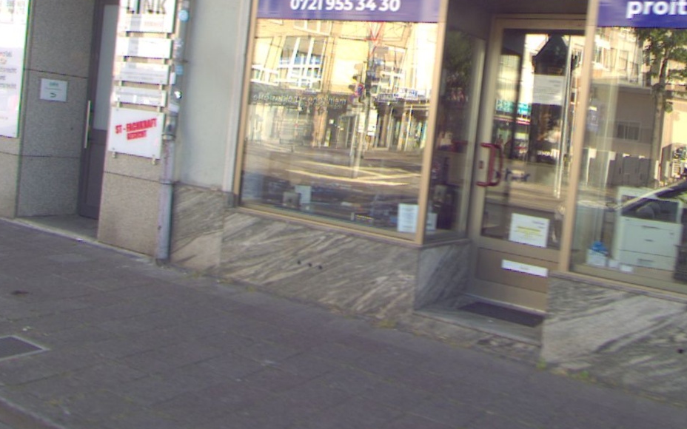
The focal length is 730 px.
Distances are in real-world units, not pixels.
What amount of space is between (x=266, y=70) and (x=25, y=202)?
330 centimetres

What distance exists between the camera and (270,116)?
643 cm

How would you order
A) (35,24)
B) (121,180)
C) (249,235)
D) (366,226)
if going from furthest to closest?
(35,24), (121,180), (249,235), (366,226)

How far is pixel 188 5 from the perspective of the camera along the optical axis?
6302mm

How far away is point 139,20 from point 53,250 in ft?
6.98

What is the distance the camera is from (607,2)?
14.5ft

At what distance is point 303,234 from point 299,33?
1.93 m

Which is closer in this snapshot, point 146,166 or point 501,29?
point 501,29

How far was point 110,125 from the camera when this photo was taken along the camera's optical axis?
26.6 feet

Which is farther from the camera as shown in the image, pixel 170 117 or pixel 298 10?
pixel 170 117

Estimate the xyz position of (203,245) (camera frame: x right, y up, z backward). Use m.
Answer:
(-1.18, -0.25, -6.31)

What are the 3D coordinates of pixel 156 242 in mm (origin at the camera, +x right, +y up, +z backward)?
(-1655, -240, -6664)

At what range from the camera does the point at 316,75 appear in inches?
293

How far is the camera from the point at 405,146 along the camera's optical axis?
27.8ft

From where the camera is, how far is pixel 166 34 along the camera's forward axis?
21.3ft

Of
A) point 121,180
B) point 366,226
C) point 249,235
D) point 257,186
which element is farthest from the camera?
point 121,180

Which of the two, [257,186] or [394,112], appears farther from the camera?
[394,112]

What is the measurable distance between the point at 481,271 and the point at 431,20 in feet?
6.45

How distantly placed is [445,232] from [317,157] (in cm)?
148

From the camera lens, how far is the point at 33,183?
795 cm

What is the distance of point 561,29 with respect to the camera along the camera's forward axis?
530cm

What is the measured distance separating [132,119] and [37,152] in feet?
5.73

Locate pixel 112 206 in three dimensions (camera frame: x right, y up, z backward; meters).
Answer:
(-2.15, 0.08, -6.98)
